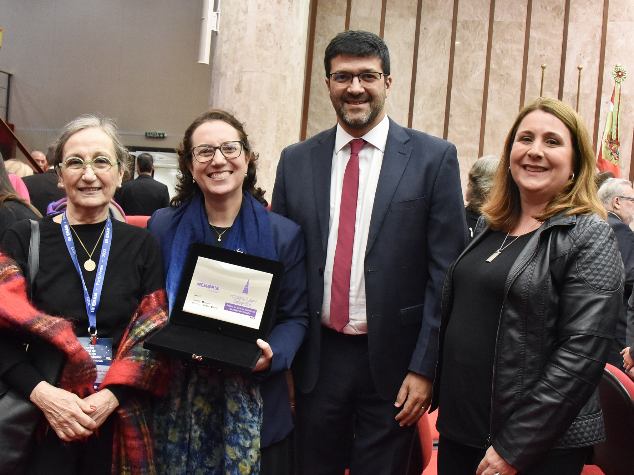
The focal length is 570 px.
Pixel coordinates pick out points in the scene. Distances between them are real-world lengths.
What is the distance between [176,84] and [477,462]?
935cm

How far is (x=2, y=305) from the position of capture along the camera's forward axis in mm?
1533

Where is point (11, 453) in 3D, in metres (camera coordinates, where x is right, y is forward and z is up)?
(-0.79, 1.48, -0.56)

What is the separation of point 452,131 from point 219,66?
3081 millimetres

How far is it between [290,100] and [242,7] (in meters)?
0.89

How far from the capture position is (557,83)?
6604 mm

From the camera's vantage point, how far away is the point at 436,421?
66.2 inches

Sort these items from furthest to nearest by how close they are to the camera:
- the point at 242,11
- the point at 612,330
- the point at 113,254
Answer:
the point at 242,11, the point at 113,254, the point at 612,330

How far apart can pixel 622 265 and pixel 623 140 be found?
19.3 ft

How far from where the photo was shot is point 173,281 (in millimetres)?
1702

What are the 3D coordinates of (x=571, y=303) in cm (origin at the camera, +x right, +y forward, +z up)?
(65, 144, -17)

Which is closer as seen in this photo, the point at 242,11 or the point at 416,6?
the point at 242,11

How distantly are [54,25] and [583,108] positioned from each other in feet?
30.1

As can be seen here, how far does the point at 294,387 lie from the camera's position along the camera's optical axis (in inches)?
77.0

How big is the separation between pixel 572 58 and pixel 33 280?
661 cm

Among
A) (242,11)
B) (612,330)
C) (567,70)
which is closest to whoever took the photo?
(612,330)

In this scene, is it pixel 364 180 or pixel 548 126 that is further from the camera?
pixel 364 180

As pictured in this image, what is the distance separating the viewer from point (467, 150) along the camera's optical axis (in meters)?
6.77

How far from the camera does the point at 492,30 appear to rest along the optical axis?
6.68m

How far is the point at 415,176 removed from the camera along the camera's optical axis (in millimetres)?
1878

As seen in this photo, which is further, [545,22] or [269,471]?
[545,22]

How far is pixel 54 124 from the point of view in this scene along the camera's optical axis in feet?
34.9

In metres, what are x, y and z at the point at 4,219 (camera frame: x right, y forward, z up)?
(-1.26, 2.31, 0.07)
